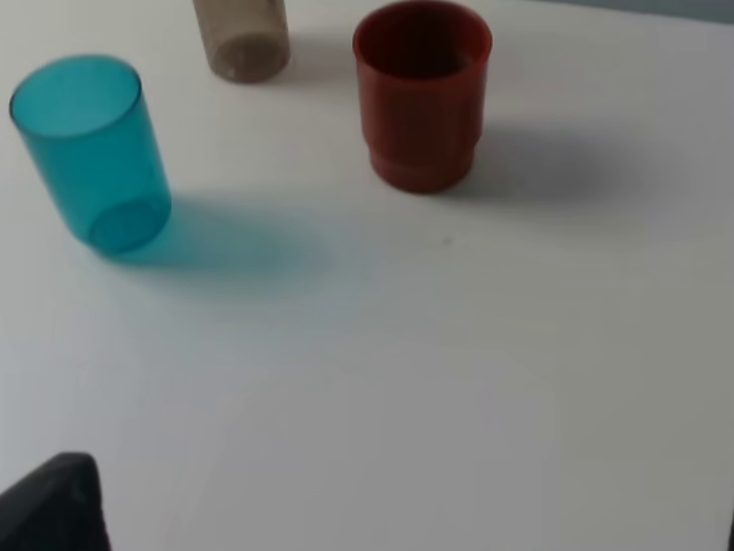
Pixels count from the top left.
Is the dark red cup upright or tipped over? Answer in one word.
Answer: Upright
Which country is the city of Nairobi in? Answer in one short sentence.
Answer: Nairobi is in Kenya.
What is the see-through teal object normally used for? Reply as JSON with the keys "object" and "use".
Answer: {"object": "cup", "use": "holding drinks"}
i need the depth for the red cup at <422, 94>
(in centimetres) Digits only.
Answer: 45
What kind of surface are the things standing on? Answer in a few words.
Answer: A plain, pale flat surface
